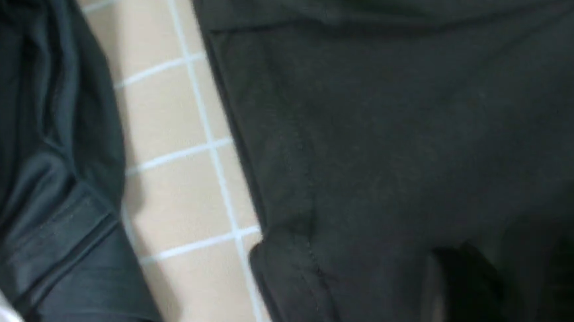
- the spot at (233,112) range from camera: 23.4 cm
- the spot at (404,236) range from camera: 22.2 cm
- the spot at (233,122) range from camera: 23.7 cm
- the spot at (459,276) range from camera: 10.2 cm
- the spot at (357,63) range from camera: 23.0 cm
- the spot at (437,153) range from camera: 22.0 cm
